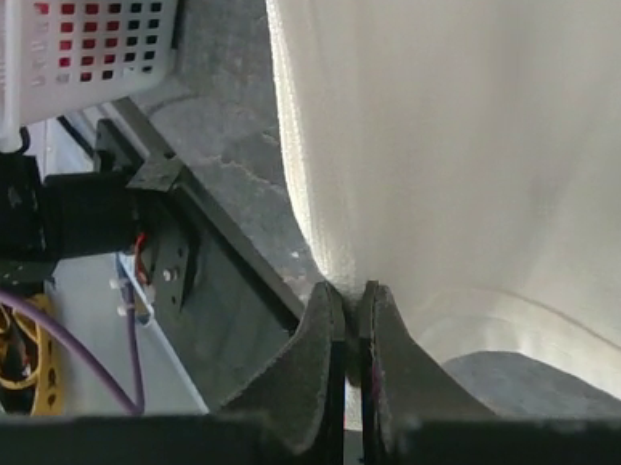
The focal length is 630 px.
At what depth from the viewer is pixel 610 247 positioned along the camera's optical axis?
180 mm

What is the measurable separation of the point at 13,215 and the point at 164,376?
0.169 meters

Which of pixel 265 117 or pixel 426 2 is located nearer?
pixel 426 2

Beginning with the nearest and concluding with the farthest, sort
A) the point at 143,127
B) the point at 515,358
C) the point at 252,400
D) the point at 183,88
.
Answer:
1. the point at 252,400
2. the point at 515,358
3. the point at 183,88
4. the point at 143,127

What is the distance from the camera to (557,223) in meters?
0.192

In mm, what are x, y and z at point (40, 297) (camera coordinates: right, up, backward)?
(-335, -81, -817)

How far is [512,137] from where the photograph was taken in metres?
0.192

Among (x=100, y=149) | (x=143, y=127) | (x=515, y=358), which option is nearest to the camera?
(x=515, y=358)

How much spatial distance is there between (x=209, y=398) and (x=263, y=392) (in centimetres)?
36.4

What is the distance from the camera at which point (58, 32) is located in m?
0.348

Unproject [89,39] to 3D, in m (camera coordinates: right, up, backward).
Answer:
(-0.125, 0.110, -0.363)

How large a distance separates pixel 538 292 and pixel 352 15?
0.106 m

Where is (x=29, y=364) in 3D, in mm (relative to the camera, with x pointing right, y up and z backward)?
(-353, -167, -828)

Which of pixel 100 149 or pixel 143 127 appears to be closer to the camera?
pixel 143 127

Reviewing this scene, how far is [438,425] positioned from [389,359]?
6.4 cm

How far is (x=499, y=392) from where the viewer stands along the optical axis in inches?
8.76

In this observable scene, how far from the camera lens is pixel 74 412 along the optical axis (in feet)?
2.598

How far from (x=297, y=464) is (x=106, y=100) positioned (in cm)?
39.1

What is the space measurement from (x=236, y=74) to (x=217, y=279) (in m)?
0.130

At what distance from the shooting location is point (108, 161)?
52.8 centimetres

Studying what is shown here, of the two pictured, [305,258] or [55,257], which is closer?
[305,258]

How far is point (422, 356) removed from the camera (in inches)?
3.87

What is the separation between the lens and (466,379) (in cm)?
23.6
